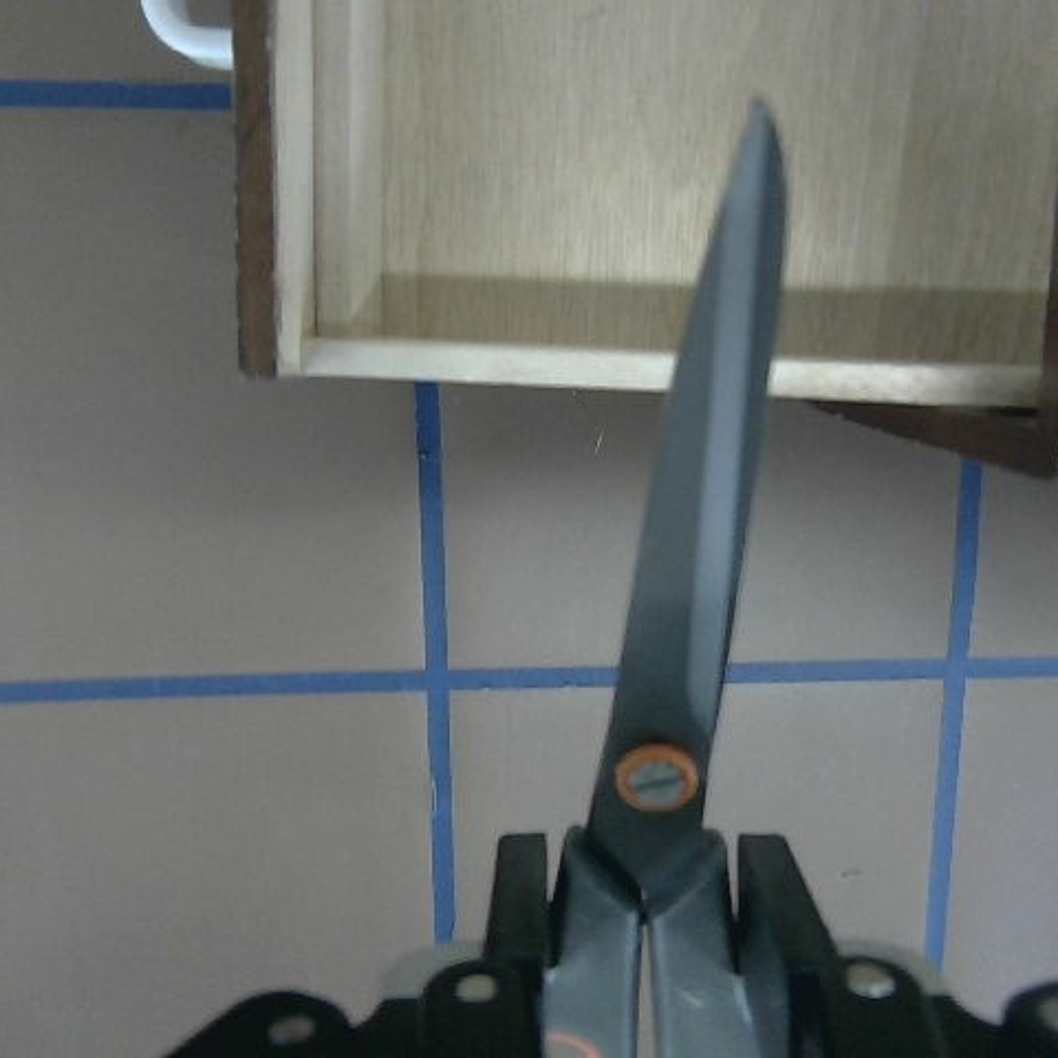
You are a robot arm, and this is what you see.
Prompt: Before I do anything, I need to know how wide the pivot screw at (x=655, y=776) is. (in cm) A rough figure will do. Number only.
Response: 1

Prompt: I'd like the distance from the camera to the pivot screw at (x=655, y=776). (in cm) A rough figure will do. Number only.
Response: 13

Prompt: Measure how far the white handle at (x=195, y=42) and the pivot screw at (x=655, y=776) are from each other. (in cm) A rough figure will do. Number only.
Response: 23

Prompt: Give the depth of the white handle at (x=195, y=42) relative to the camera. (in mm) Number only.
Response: 263

